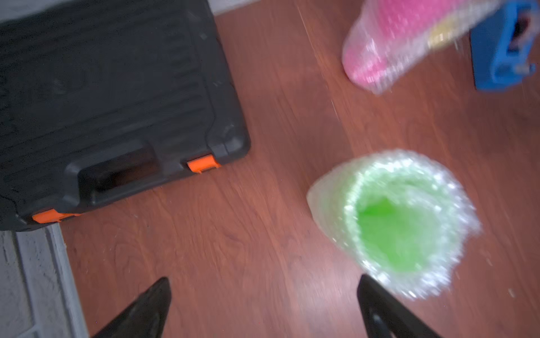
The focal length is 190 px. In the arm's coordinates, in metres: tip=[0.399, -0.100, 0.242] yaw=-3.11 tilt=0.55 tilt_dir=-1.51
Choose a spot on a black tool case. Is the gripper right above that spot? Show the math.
Black tool case: at (121, 113)
Where the gripper would land: (269, 215)
Error right in the image ≈ -0.211 m
Error up in the image ≈ 0.144 m
Image right, in the arm's axes = (cos(yaw), sin(yaw)) = (cos(-3.11), sin(-3.11)) = (-1.000, -0.032)
Image up, in the arm's axes = (-sin(yaw), cos(yaw)) = (0.032, -1.000)
Move = error right × image right + error up × image up = -0.211 × (-1.000, -0.032) + 0.144 × (0.032, -1.000) = (0.216, -0.137) m
New position = tip + move = (0.399, -0.100) + (0.216, -0.137) = (0.615, -0.237) m
Distance to move = √(0.216² + (-0.137)²) = 0.256 m
Lined up (within 0.02 m)? 0.256 ≥ 0.02, so no
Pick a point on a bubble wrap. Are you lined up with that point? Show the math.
Bubble wrap: at (398, 29)
Where the gripper would land: (269, 215)
Error right in the image ≈ 0.157 m
Error up in the image ≈ 0.220 m
Image right, in the arm's axes = (cos(yaw), sin(yaw)) = (cos(-3.11), sin(-3.11)) = (-1.000, -0.032)
Image up, in the arm's axes = (-sin(yaw), cos(yaw)) = (0.032, -1.000)
Move = error right × image right + error up × image up = 0.157 × (-1.000, -0.032) + 0.220 × (0.032, -1.000) = (-0.150, -0.225) m
New position = tip + move = (0.399, -0.100) + (-0.150, -0.225) = (0.249, -0.325) m
Distance to move = √((-0.150)² + (-0.225)²) = 0.270 m
Lined up (within 0.02 m)? 0.270 ≥ 0.02, so no
